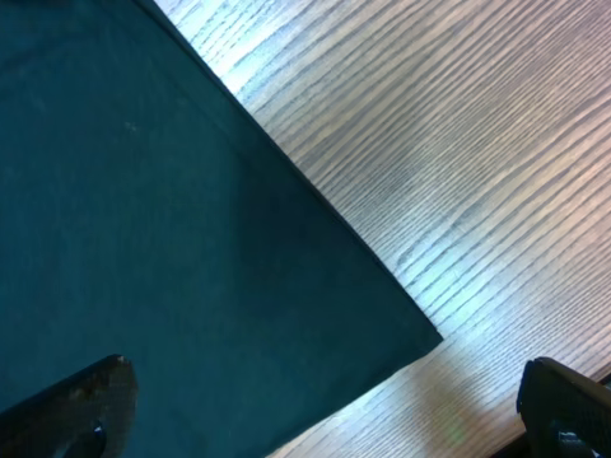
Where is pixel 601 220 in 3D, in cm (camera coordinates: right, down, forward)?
(20.9, -0.6, 27.9)

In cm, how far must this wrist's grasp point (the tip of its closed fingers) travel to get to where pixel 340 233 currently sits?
18.4

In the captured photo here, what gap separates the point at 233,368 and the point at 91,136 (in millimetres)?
182

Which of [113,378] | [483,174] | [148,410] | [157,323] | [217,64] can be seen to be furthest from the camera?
[148,410]

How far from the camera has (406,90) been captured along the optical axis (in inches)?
9.76

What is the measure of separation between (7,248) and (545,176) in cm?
35.4

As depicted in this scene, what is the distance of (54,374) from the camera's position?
0.30m

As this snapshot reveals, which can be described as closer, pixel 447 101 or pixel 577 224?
pixel 447 101

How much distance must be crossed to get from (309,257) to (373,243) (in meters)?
0.04

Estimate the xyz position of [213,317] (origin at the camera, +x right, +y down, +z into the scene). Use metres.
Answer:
(-0.064, 0.062, 0.292)

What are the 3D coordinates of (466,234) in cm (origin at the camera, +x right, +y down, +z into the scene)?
(11.1, 0.4, 27.9)

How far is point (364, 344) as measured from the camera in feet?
0.99

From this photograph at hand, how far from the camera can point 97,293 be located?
0.28 m

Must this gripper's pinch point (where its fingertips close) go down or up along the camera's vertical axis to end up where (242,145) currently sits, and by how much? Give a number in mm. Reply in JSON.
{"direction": "up", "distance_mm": 86}

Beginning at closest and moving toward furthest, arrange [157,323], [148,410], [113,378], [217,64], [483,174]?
[113,378] < [217,64] < [483,174] < [157,323] < [148,410]

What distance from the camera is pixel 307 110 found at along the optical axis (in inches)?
9.85

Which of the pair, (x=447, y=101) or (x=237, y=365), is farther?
(x=237, y=365)

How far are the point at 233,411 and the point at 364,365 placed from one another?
0.11 metres

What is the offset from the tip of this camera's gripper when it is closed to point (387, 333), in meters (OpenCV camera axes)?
(0.056, 0.043, 0.206)

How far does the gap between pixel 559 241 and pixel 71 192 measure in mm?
326

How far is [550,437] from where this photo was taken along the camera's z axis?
0.267 ft

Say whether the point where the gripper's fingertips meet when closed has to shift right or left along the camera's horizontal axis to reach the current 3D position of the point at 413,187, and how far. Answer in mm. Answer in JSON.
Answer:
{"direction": "right", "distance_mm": 66}

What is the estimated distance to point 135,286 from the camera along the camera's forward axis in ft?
0.93

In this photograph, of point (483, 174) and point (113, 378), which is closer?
point (113, 378)

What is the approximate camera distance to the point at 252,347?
301mm

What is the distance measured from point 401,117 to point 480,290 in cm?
13.8

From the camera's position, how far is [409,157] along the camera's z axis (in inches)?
10.26
